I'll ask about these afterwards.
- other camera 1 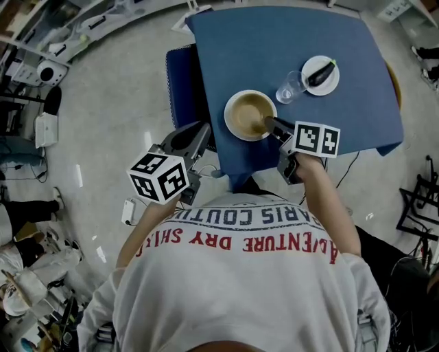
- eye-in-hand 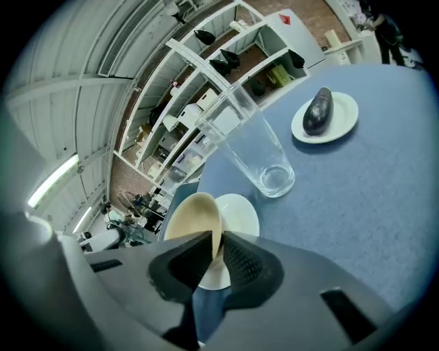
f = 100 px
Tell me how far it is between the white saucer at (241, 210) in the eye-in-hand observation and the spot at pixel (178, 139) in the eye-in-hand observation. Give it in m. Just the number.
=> 1.52
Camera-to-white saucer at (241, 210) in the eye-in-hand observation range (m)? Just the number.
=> 0.15
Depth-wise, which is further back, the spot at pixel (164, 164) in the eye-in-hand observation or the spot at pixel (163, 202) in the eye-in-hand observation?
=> spot at pixel (163, 202) in the eye-in-hand observation
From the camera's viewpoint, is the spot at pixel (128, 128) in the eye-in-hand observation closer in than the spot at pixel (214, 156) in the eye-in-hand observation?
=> No.
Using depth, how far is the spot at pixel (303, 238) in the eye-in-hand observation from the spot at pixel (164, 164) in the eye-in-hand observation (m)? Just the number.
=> 1.80
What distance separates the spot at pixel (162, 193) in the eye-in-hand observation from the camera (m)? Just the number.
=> 2.19
